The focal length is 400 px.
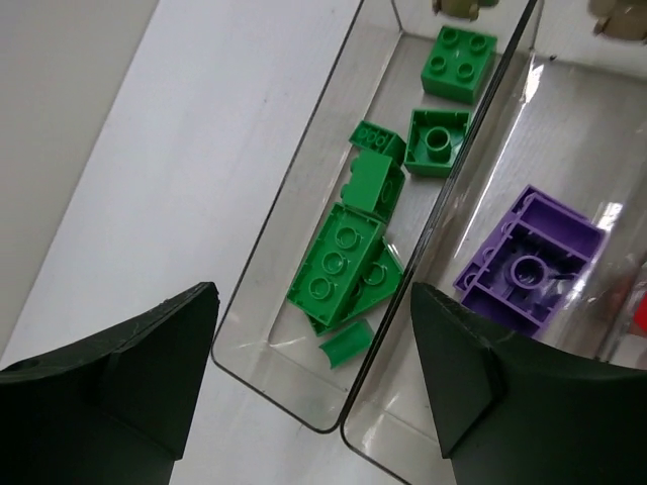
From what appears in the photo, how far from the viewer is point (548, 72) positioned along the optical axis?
0.727ft

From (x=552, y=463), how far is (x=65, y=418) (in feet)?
0.257

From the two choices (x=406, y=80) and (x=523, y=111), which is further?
(x=406, y=80)

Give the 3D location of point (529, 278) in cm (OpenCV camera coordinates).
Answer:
(8.3, 1.2, 16.2)

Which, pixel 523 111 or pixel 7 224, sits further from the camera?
pixel 7 224

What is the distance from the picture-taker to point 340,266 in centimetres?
22.9

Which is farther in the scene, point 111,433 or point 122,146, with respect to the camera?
point 122,146

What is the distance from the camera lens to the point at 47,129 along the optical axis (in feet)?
0.966

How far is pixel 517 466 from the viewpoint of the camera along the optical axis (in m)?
0.071

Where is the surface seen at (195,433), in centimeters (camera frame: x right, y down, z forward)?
(-9.3, 13.1, 27.8)

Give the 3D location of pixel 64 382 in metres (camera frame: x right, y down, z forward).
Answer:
(-0.043, 0.022, 0.065)

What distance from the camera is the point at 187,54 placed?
12.40 inches

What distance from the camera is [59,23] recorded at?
271 millimetres

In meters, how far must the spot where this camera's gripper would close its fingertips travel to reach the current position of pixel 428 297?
0.046

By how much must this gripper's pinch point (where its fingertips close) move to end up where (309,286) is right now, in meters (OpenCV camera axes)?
(-0.004, 0.006, 0.082)

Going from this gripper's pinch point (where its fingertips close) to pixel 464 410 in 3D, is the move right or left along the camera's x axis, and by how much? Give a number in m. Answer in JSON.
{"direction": "right", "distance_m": 0.038}

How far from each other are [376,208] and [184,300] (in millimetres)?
131

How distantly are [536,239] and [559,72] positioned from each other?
12.2 cm

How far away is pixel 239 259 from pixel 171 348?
6.89 inches

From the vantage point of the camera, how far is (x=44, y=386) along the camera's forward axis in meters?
0.060

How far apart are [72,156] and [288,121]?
186 mm

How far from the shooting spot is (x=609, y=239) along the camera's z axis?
20.3cm

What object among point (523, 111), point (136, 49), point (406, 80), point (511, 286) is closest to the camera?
point (511, 286)

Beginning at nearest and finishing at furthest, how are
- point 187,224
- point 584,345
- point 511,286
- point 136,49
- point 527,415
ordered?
point 527,415 → point 511,286 → point 584,345 → point 187,224 → point 136,49

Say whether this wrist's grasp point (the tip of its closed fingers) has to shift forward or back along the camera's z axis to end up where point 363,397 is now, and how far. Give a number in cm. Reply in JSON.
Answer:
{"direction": "forward", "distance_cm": 8.4}

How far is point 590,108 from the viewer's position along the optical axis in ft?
0.697

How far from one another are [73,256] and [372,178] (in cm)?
27.3
